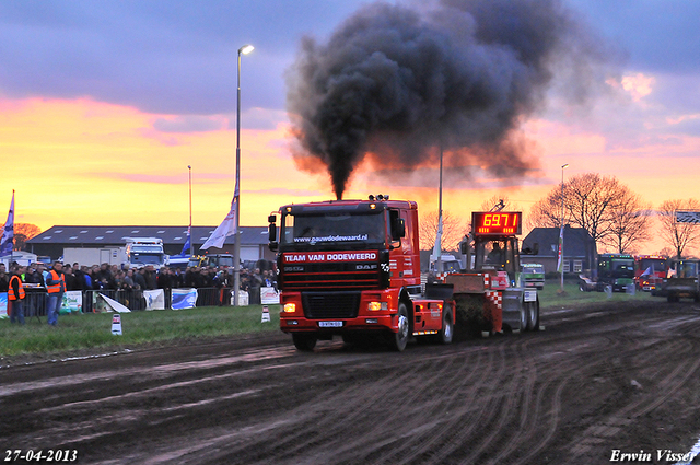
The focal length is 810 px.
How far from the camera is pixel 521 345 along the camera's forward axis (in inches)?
744

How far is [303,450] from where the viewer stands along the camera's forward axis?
25.0 feet

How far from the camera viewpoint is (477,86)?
73.9 feet

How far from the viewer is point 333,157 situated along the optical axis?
19.4 m

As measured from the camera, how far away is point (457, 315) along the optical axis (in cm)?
2111

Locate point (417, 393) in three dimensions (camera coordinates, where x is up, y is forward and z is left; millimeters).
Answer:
(-2186, 11016, -914)

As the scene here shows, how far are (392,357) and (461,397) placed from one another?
511 cm

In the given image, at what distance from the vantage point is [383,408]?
9805 mm

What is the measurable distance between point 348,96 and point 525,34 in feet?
24.9

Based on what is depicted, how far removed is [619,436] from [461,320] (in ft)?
42.1

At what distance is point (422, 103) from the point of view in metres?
21.5

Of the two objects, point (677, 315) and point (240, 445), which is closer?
point (240, 445)

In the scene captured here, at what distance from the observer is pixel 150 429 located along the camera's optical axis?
848 cm

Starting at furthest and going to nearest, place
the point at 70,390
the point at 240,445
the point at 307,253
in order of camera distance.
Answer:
the point at 307,253, the point at 70,390, the point at 240,445

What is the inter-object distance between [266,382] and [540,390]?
13.0 ft

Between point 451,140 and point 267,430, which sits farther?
point 451,140

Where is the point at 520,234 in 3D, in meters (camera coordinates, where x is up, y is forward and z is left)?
(-0.06, 23.22, -4.87)

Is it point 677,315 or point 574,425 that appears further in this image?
point 677,315

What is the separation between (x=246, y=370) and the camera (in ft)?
44.1

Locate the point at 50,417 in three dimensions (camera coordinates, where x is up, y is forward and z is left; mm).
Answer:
(-2069, 9070, 3349)

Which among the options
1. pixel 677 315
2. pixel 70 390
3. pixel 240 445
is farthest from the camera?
pixel 677 315

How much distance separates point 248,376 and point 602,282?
61821 mm

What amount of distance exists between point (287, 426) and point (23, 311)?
57.3 ft
